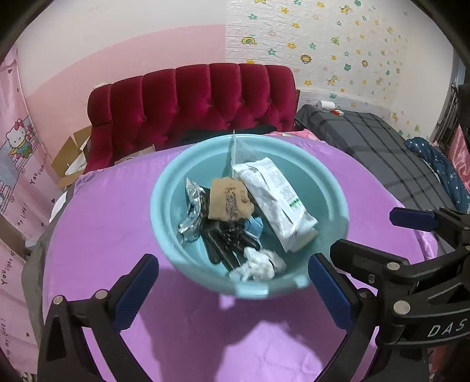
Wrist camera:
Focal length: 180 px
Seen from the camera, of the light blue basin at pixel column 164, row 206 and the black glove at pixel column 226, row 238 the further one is the black glove.
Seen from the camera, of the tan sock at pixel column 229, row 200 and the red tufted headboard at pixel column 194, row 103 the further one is the red tufted headboard.
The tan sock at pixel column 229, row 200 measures 5.8 centimeters across.
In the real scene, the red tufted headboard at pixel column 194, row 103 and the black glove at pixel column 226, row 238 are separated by 84.6 centimeters, point to point.
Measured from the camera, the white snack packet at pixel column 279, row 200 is 24.0 centimeters away.
